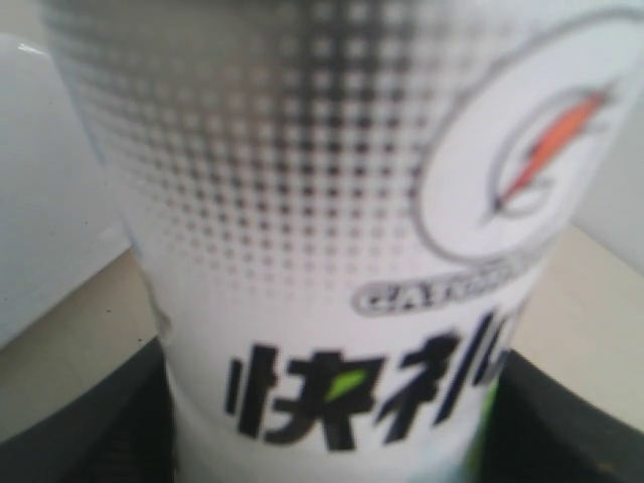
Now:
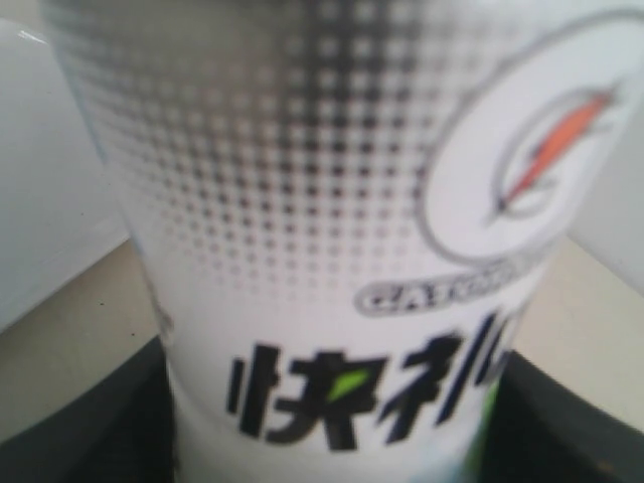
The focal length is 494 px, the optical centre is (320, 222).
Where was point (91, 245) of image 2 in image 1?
[95, 253]
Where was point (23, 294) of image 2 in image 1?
[30, 304]
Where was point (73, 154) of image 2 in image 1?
[76, 164]
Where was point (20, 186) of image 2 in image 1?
[24, 198]
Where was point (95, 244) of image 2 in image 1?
[99, 252]
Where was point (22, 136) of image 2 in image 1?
[25, 148]
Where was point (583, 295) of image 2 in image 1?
[592, 285]
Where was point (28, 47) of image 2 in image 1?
[29, 60]
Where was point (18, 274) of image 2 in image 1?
[25, 284]
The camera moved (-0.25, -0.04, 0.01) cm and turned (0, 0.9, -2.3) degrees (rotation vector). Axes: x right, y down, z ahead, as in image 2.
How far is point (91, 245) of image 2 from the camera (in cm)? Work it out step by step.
Same point in image 1: (95, 253)
Lens distortion: small
With the camera's turn undone = (95, 253) rotated by (0, -0.9, 2.3) degrees = (84, 244)
Disparity in x = 84 - 91 = -7 px, too small to triangulate
Depth by eye ~ 20.1 cm
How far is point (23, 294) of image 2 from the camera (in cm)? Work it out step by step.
Same point in image 1: (30, 304)
Lens distortion: small
With the camera's turn undone = (30, 304) rotated by (0, -0.9, 2.3) degrees = (16, 293)
Disparity in x = 16 - 23 = -7 px, too small to triangulate
Depth by eye ~ 17.2 cm
